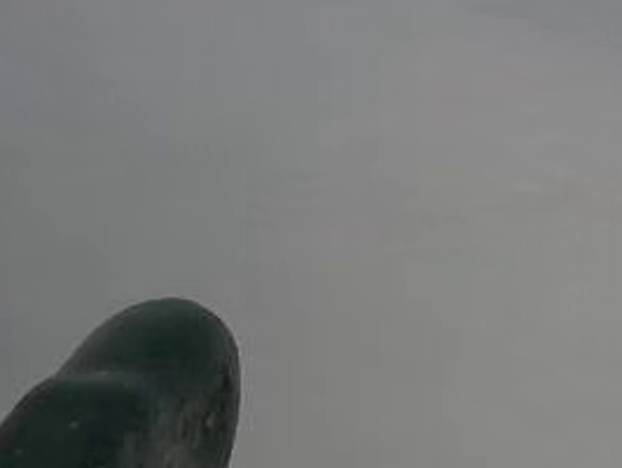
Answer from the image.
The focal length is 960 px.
Which one's nearer, the spot at (391,298) or the spot at (536,5)?
The spot at (536,5)
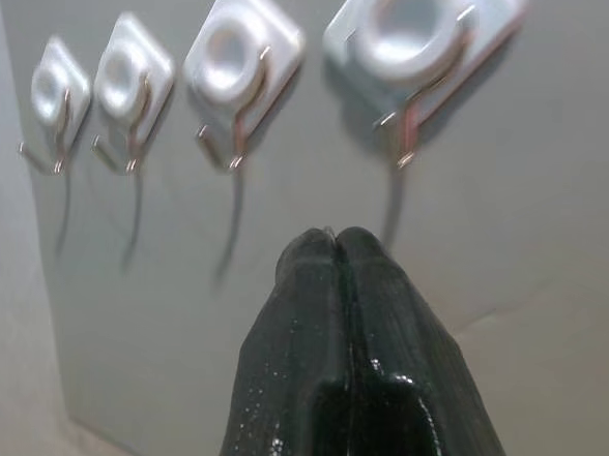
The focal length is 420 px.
Which one's nearer, the spot at (131,115) or the spot at (183,34)?
The spot at (183,34)
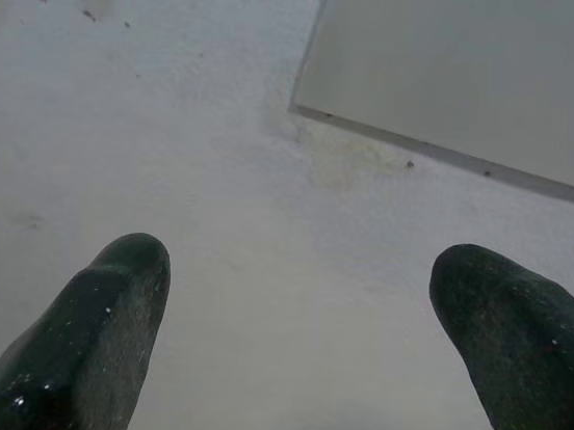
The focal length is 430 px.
Which one's nearer, the spot at (468,268) or the spot at (370,378)?
The spot at (468,268)
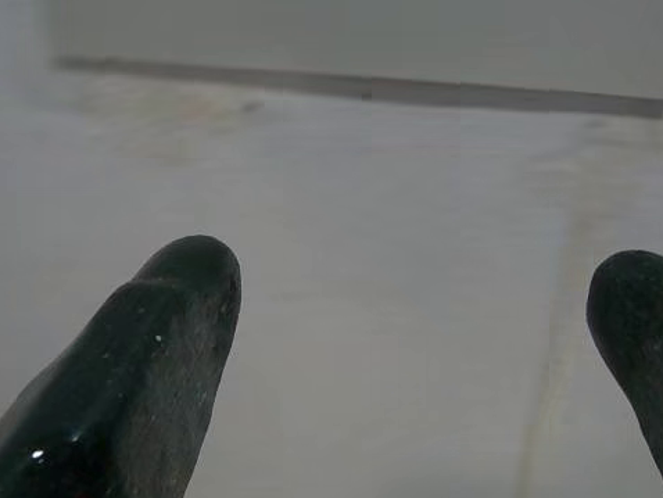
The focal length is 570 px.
Which one's nearer, the spot at (647,167) or the spot at (537,296)?
The spot at (647,167)
